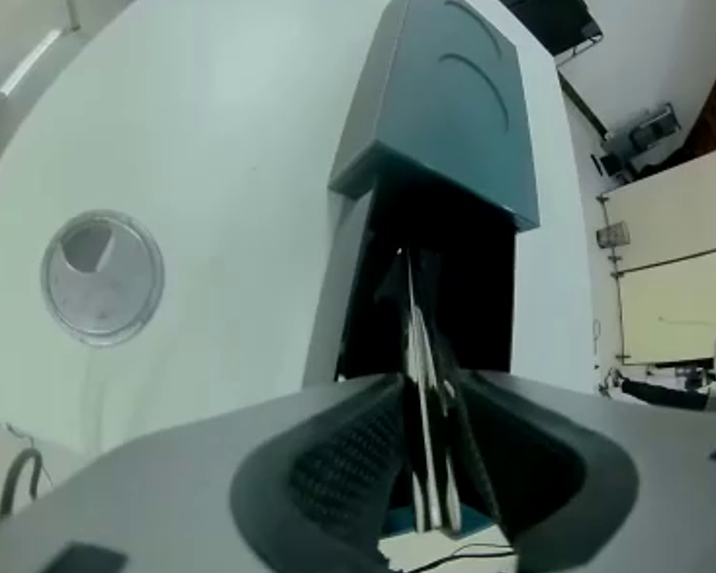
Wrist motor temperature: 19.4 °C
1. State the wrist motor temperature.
The wrist motor temperature is 19.4 °C.
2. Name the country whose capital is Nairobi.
Nairobi is the capital of Kenya.
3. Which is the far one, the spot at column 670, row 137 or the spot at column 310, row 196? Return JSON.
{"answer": "spot at column 670, row 137"}
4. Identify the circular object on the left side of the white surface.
It is a round, clear disc-like object, possibly a lid, with a darker wedge-shaped patch.
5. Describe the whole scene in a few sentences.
A gripper with two dark-padded fingers reaches over a white surface, with some thin, pale-edged items between its fingers. Beyond the fingertips is a blue-green box with a dark opening, and a round, see-through object lies off to the left. Cream panels and assorted items are visible in the room on the right.
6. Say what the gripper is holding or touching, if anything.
Thin, dark items with pale edges
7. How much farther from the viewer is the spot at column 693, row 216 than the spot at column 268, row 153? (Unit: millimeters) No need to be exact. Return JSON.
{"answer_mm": 1587}
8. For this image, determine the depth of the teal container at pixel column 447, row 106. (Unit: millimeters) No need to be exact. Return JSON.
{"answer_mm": 158}
